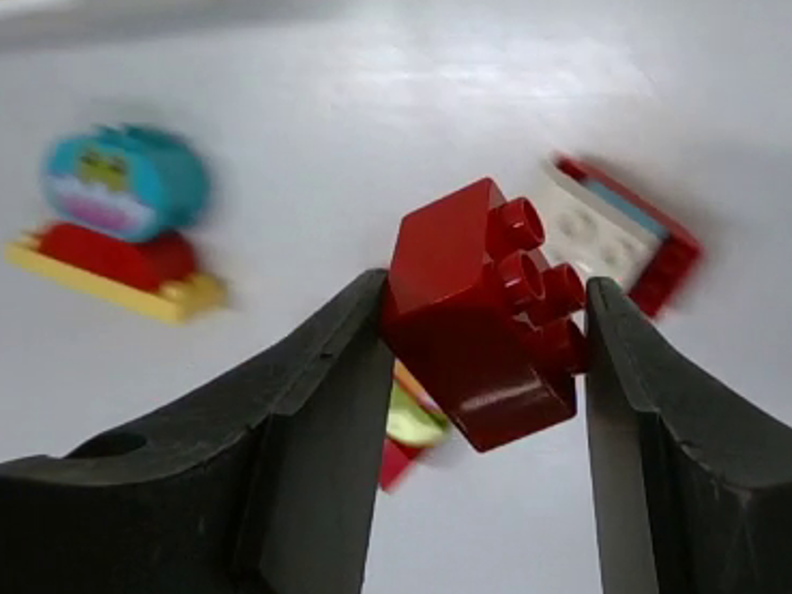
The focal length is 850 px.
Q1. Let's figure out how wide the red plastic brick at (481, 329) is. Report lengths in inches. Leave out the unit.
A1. 1.2

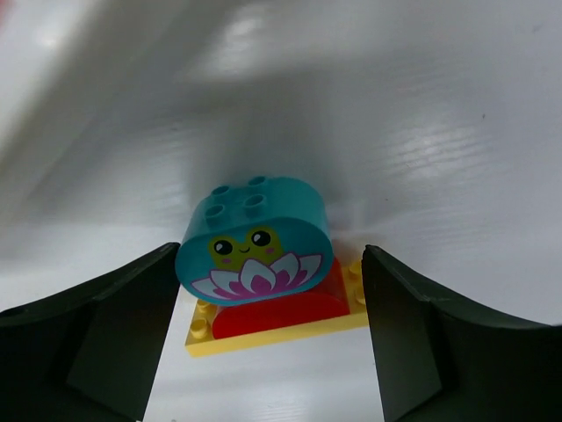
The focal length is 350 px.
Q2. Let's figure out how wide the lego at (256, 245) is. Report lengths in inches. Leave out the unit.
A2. 2.3

